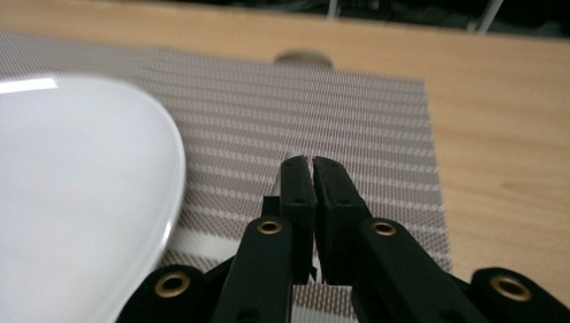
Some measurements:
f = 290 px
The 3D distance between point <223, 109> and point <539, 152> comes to 20.1 centimetres.
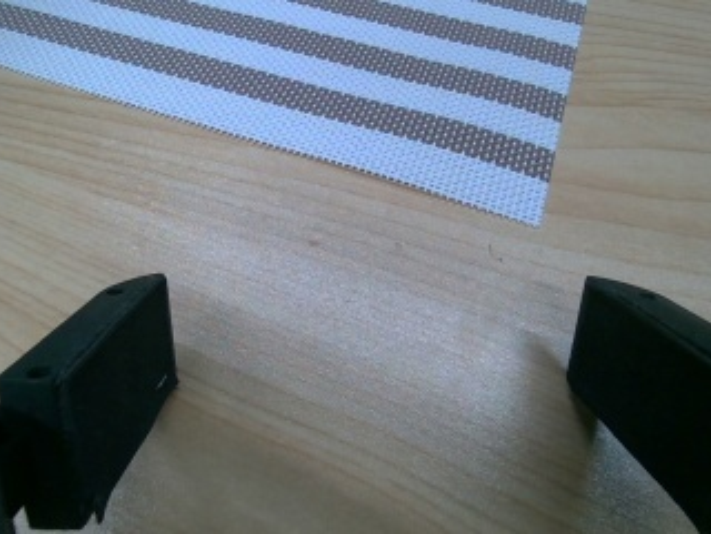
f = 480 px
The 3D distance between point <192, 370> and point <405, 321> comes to 4.9 centimetres.
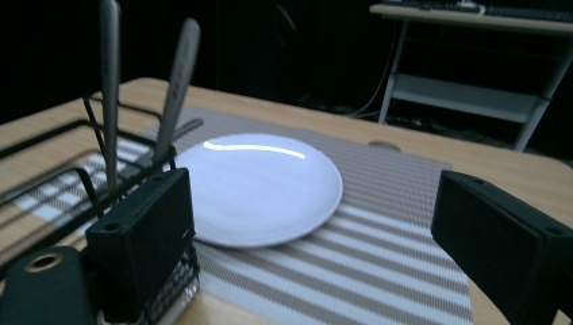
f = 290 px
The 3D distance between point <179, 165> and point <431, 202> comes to 29.8 centimetres.
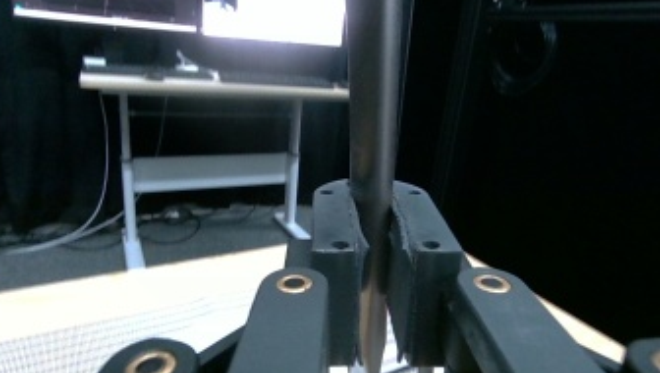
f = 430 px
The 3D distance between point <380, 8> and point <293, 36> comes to 186.6 centimetres.
